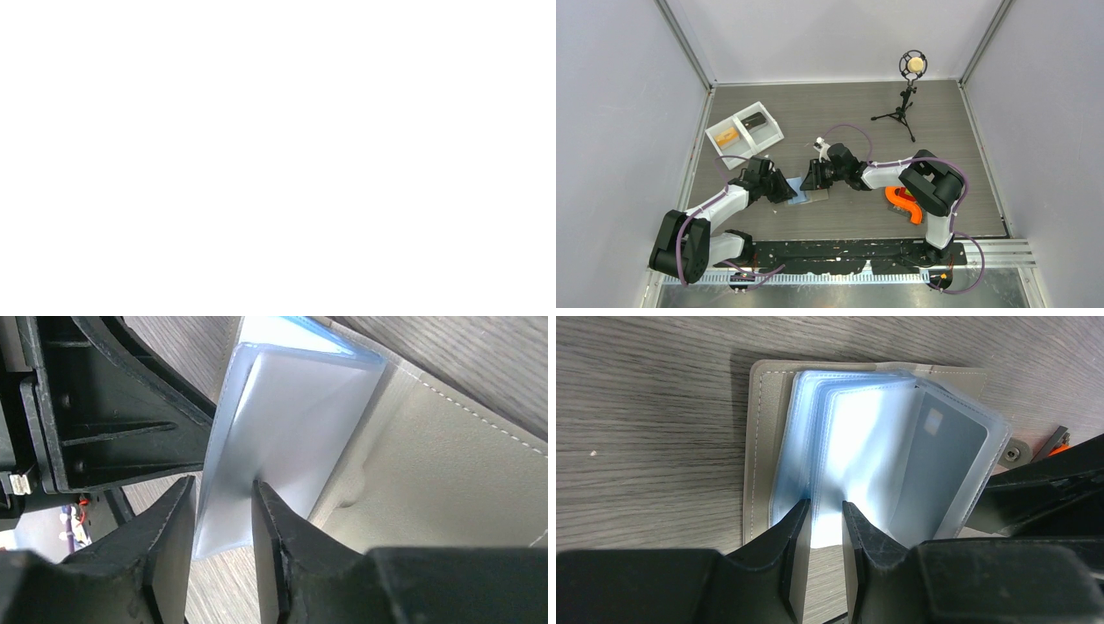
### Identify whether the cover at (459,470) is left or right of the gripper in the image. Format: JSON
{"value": "right"}

